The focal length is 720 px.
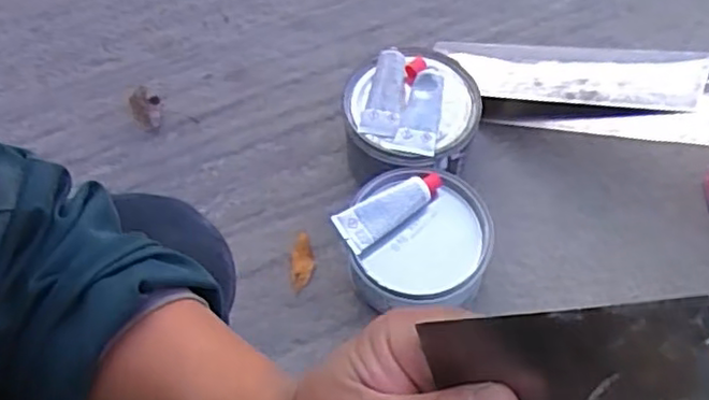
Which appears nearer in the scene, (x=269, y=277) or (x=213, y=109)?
(x=269, y=277)

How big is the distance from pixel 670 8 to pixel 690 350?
923mm

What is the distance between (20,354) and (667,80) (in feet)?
2.27

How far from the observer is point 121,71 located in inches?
38.03

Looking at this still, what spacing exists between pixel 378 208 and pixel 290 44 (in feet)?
1.08

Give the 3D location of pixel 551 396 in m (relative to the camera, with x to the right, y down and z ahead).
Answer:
(0.063, 0.062, 0.228)

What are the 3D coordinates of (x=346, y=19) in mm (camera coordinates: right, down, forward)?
(-11, -248, 986)

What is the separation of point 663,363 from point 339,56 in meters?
0.82

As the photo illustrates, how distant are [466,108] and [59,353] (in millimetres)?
552

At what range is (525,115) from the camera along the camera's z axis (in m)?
0.86

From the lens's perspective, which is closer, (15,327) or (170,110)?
(15,327)

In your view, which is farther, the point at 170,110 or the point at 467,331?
the point at 170,110

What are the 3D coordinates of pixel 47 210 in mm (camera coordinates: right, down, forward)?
(-161, 5, 376)

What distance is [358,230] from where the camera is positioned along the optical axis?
2.407 ft

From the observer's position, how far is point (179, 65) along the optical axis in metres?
0.97

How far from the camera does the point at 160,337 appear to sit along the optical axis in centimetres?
34.3

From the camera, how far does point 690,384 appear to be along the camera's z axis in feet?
0.60

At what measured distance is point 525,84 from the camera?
0.86 meters

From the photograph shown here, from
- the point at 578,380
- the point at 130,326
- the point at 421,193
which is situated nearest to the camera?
the point at 578,380

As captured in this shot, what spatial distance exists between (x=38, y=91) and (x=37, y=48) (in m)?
0.07

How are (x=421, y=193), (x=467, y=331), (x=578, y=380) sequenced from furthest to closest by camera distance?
(x=421, y=193) → (x=467, y=331) → (x=578, y=380)

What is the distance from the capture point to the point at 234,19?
995 millimetres

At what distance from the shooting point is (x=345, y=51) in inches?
38.03
